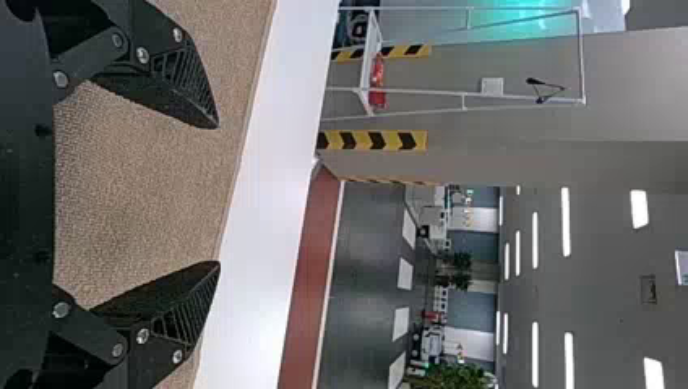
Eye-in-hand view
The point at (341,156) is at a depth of 8 ft.
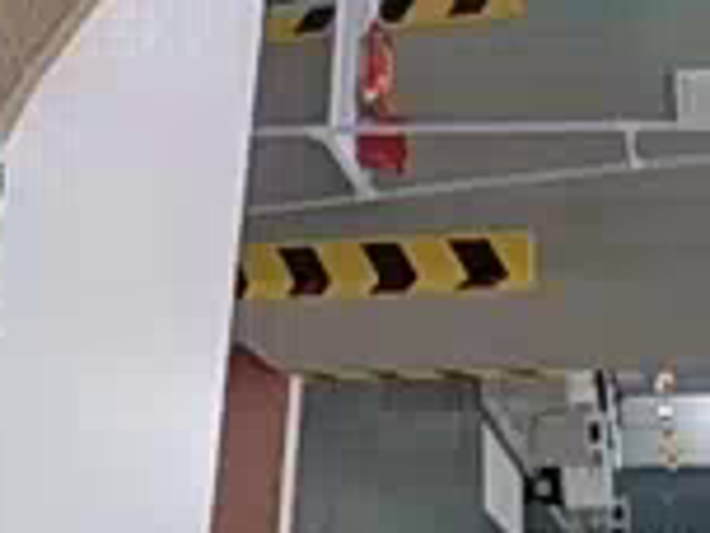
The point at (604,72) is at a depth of 7 ft.
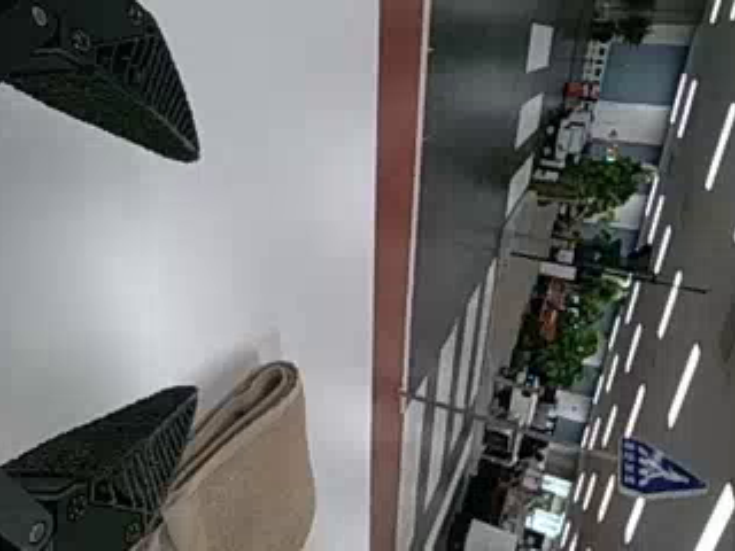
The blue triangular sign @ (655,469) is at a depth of 10 ft.
